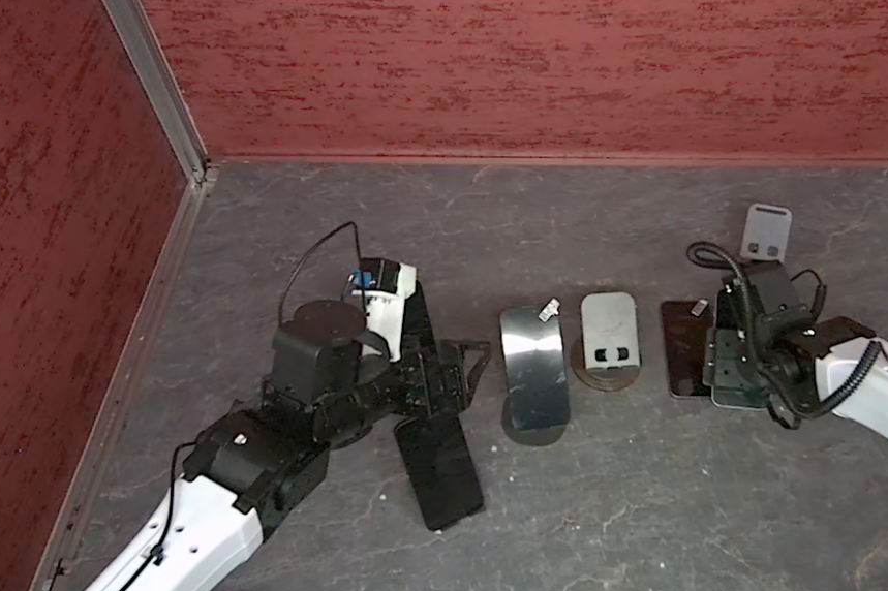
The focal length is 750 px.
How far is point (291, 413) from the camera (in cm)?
57.9
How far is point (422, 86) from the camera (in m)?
1.144
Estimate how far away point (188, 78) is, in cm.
114.6
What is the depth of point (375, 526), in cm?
86.5
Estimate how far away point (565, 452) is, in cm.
92.6
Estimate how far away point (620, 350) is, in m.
0.949
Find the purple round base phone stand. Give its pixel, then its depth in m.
(766, 237), 1.039 m
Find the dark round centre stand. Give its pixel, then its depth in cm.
(539, 421), 88.5 cm
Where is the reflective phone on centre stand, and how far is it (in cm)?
(537, 410), 88.9 cm
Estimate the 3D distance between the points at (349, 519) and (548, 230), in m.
0.499
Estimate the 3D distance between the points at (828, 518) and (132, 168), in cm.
103.5
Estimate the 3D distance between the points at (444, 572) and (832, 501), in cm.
46.4
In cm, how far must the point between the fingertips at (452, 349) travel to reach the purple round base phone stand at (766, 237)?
50.2
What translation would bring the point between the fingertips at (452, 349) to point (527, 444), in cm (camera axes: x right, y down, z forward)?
7.9, 14.1, 15.2
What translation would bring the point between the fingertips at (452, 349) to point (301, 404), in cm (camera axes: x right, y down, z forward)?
-9.7, 1.0, -20.3
